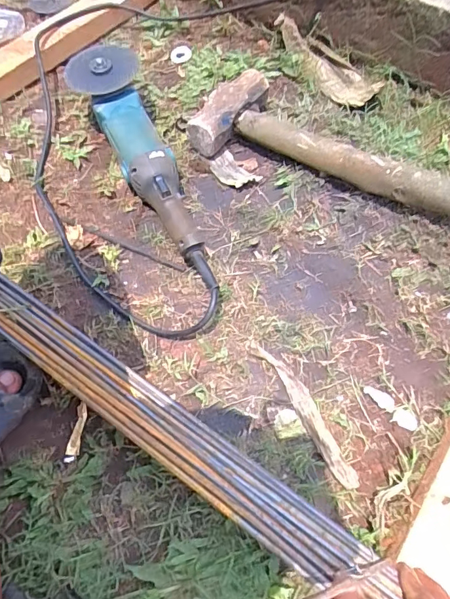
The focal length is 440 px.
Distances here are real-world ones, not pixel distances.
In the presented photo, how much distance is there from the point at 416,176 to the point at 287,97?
249 mm

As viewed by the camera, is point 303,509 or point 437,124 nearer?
point 303,509

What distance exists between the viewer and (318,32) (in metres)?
0.646

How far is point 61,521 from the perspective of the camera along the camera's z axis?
16.03 inches

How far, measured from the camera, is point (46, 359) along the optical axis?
1.356ft

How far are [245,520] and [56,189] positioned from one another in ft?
1.542

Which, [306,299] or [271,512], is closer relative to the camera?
[271,512]

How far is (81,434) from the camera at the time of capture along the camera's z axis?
0.450 m

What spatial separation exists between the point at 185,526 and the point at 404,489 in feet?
0.652

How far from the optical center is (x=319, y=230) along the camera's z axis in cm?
53.5

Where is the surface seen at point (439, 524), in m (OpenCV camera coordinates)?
(0.178, 0.186, 0.364)

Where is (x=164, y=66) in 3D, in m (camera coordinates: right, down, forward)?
(-0.097, -0.374, 0.703)

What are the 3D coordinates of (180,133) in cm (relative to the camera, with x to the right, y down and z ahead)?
(-6.3, -23.3, 61.7)

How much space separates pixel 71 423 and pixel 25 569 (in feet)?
0.429

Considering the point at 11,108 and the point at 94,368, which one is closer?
the point at 94,368

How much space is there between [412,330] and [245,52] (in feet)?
1.594

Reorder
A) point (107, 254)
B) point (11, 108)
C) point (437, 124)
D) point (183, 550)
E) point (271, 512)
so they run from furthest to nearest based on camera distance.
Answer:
point (11, 108) → point (437, 124) → point (107, 254) → point (183, 550) → point (271, 512)

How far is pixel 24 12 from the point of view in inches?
30.60

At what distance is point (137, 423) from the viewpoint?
38.2 centimetres

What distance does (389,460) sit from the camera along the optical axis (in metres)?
0.418

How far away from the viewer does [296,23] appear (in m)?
0.654

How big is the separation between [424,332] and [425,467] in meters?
0.139

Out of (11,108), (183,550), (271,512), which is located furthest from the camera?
(11,108)
